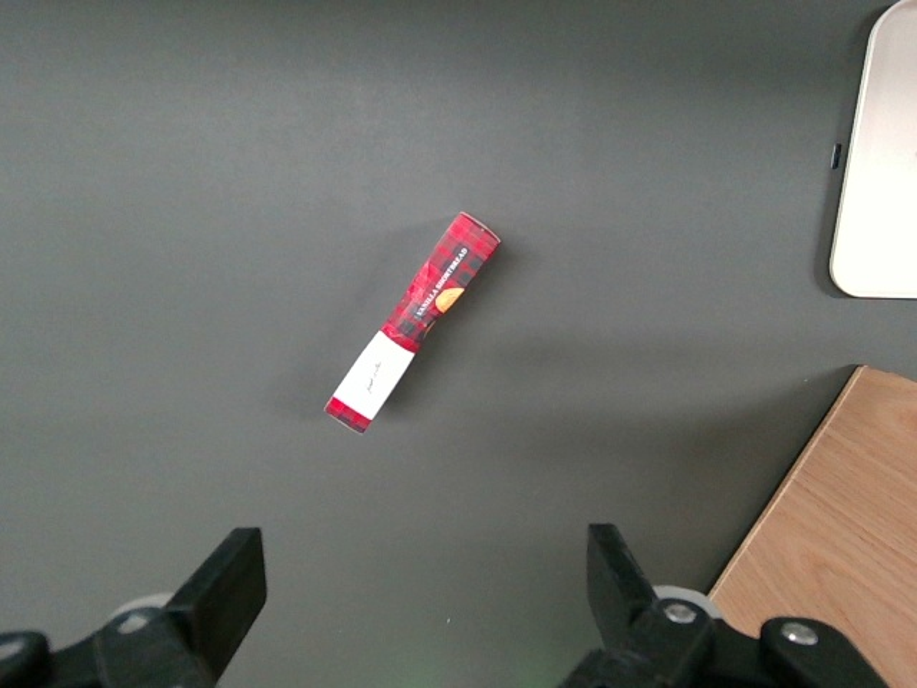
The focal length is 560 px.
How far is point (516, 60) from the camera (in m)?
0.501
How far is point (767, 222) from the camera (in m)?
0.540
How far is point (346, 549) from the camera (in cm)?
62.2
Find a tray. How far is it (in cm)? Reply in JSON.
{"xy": [877, 187], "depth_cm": 53.0}
